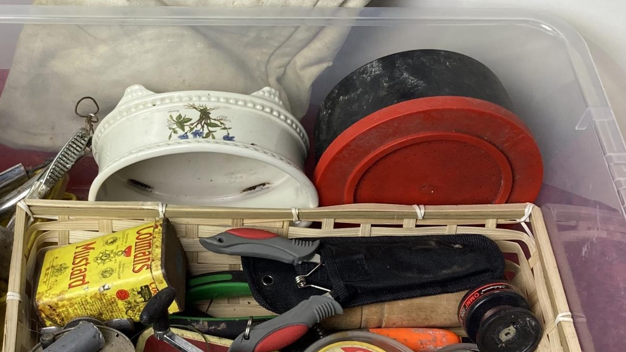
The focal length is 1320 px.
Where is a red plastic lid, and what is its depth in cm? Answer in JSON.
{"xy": [433, 156], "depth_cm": 93.8}
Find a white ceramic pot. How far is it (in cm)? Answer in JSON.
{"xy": [203, 151], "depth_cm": 95.3}
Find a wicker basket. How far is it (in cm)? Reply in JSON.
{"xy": [492, 222], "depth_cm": 94.5}
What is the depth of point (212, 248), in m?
0.932
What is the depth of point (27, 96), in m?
1.028
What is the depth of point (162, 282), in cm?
88.3
